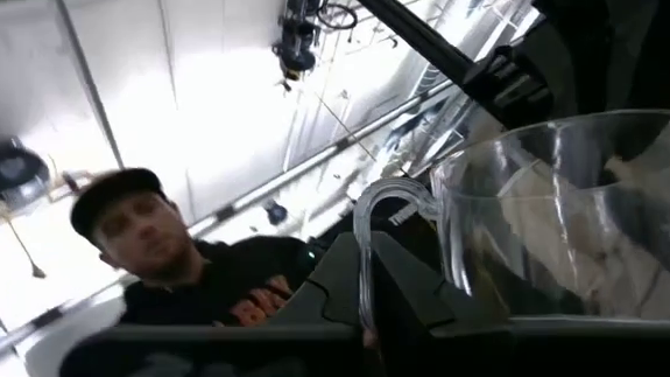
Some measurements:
Looking at the surface at (28, 238) and the surface at (528, 91), what sits nearer the lens is the surface at (528, 91).
The z-distance from the camera to the surface at (152, 153) is two hundred eighty centimetres.
In this image, the depth of the surface at (226, 146) is roughly three hundred thirty-two centimetres.
The camera depth at the surface at (25, 369) is two hundred seventy-six centimetres.
The surface at (251, 168) sits deeper in the scene than the surface at (7, 186), by one hundred seventy-three centimetres.
